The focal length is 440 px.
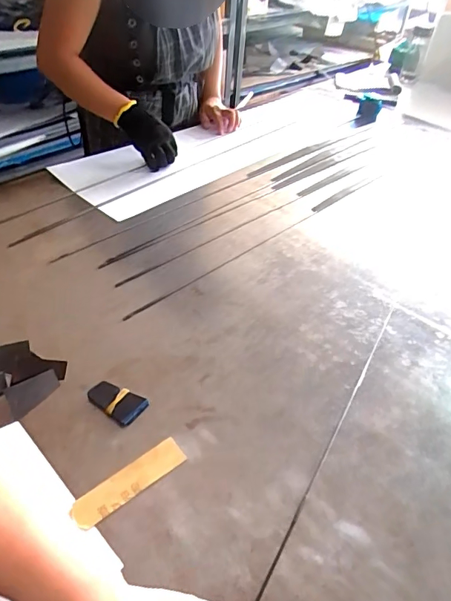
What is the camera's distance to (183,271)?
722mm

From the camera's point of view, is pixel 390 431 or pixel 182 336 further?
pixel 182 336

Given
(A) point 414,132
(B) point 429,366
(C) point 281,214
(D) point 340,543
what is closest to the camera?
(D) point 340,543

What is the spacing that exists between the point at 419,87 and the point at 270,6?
0.708 meters

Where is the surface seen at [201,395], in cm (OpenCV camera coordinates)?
(-3.0, 11.8, 55.0)

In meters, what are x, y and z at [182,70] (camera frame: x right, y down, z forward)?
(-0.094, -0.499, 0.953)

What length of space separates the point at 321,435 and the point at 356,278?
307 mm

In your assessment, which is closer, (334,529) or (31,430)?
(334,529)

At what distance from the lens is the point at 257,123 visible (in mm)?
1140

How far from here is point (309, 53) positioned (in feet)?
7.377

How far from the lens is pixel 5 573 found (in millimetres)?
278

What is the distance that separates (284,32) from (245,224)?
6.006 ft

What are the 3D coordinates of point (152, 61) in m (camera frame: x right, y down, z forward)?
(-0.152, -0.497, 0.913)

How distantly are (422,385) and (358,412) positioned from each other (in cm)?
10.5

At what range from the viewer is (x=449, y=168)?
117.2cm

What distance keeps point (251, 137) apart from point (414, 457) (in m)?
0.850

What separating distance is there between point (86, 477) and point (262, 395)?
22.3cm

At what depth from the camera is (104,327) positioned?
0.636 m

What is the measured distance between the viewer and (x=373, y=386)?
57.7cm

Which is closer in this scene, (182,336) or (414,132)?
(182,336)

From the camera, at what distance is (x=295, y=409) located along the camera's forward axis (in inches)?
21.35

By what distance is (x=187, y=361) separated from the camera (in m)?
0.589

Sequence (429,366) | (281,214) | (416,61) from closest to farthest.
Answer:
1. (429,366)
2. (281,214)
3. (416,61)
